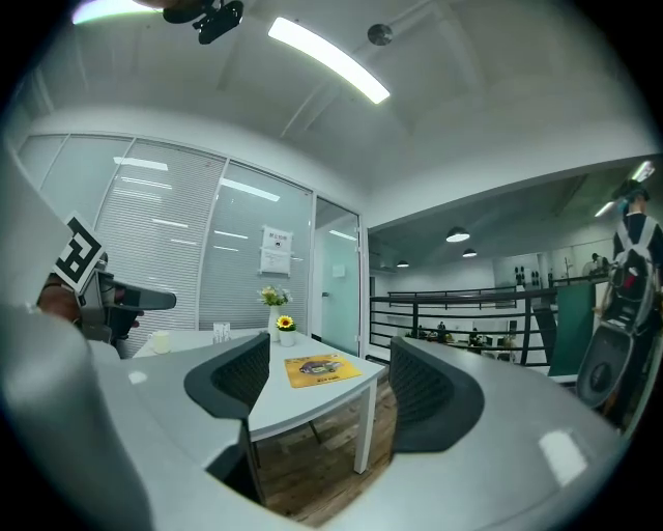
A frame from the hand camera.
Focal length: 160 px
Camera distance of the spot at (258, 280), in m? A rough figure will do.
The depth is 1.38 metres.

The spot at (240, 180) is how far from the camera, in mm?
1351 millimetres.

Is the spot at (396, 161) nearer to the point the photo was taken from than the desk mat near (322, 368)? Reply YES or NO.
NO.

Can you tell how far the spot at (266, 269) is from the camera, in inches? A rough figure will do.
Close to 57 inches.

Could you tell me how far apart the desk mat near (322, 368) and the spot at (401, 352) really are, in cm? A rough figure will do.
~66 centimetres

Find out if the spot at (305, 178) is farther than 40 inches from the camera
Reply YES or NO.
YES.

